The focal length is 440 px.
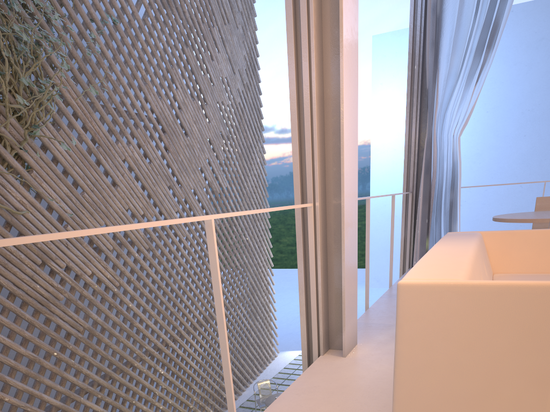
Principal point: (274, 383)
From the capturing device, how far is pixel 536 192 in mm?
7640

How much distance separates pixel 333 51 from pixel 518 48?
8197 mm

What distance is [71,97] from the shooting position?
2296 mm

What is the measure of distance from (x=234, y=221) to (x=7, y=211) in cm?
255

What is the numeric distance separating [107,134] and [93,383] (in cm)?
145

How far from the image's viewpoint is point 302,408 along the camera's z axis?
3.76ft

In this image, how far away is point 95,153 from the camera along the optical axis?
8.16ft

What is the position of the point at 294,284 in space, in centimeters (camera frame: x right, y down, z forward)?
(45, -237, 1050)

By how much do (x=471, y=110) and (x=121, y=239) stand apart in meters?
2.23

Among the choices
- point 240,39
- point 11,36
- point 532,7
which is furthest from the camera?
point 532,7

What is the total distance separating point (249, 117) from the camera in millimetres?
4459

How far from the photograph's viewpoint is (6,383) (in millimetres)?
2064

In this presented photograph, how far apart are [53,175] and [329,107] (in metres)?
1.59

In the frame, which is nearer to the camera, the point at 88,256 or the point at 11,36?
the point at 11,36

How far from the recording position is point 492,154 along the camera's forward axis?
770 cm

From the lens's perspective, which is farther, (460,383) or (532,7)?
(532,7)

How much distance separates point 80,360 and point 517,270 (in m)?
2.24

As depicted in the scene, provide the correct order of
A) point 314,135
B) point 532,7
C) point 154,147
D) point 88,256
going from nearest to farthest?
point 314,135 → point 88,256 → point 154,147 → point 532,7

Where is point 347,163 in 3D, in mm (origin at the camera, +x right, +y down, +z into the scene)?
(209, -636, 1278)

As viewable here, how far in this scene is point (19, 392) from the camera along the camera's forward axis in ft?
7.15

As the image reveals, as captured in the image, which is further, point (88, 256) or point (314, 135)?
point (88, 256)

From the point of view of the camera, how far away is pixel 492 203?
7.97 m

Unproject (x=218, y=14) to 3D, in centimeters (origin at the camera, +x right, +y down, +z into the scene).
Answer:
(-47, -313, 374)
